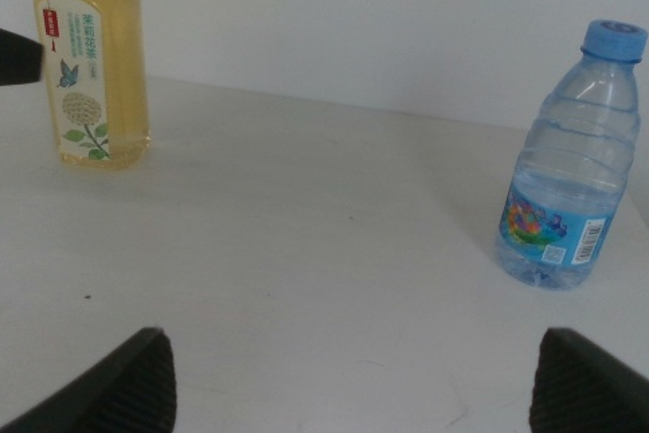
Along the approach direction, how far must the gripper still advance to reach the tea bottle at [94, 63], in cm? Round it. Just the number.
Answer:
32
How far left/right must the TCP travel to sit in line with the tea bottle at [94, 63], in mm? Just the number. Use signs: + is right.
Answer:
-166
